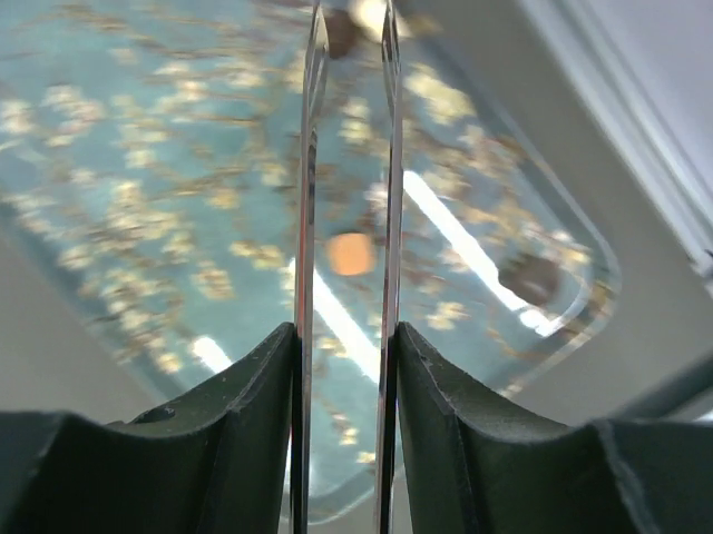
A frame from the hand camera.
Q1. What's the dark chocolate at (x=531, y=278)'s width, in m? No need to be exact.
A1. 0.04 m.

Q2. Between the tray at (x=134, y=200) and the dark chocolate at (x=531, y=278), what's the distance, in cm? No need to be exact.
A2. 28 cm.

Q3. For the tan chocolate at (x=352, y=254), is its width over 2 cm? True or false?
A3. True.

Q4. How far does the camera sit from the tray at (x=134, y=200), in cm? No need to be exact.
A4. 30 cm.

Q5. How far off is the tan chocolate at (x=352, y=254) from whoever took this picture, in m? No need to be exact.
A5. 0.29 m.

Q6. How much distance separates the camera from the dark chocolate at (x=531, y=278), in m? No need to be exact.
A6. 0.28 m.

